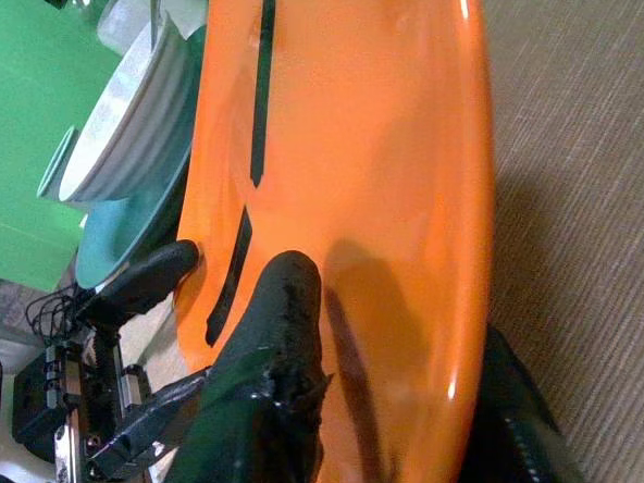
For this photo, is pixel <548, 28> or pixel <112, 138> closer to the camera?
pixel <548, 28>

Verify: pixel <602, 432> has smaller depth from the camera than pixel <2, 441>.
yes

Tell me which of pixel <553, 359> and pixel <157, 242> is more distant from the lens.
pixel <157, 242>

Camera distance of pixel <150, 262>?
0.238 m

